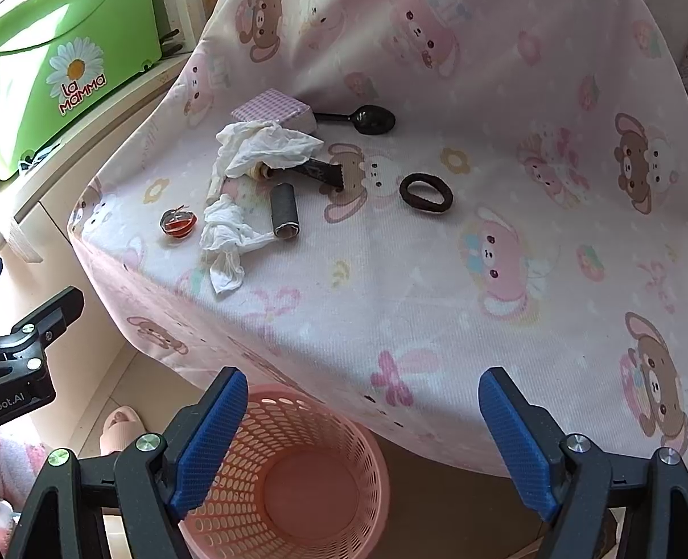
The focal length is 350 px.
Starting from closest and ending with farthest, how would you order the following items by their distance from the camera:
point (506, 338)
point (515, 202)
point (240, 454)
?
point (506, 338) < point (515, 202) < point (240, 454)

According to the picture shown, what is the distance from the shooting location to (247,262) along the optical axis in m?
0.219

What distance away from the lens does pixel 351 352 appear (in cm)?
17.5

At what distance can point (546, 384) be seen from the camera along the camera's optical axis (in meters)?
0.152

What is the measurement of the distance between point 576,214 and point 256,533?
0.542m

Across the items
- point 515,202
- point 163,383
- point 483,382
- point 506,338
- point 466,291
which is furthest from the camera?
point 163,383

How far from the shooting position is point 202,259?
0.737 ft

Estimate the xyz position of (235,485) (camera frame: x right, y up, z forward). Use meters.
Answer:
(-0.163, -0.300, 0.430)

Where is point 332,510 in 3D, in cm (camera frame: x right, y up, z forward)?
(-2.3, -36.5, 46.6)

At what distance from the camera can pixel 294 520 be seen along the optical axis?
462 mm

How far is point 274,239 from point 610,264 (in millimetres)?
232

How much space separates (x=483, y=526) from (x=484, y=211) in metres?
0.495

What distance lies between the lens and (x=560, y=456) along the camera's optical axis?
0.063 meters

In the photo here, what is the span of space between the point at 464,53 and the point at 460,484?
57.0 centimetres

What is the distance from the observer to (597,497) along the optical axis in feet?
0.155

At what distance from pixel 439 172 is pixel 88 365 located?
690 mm

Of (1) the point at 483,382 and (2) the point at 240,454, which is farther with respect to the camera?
(2) the point at 240,454

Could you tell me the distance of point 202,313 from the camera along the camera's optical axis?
0.208 meters

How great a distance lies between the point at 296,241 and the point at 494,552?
554 millimetres

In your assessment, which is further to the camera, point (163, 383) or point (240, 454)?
point (163, 383)

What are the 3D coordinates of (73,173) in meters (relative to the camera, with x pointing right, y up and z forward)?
(-0.429, 0.164, 0.410)

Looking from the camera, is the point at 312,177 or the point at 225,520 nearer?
the point at 312,177

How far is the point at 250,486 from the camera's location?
47.1cm
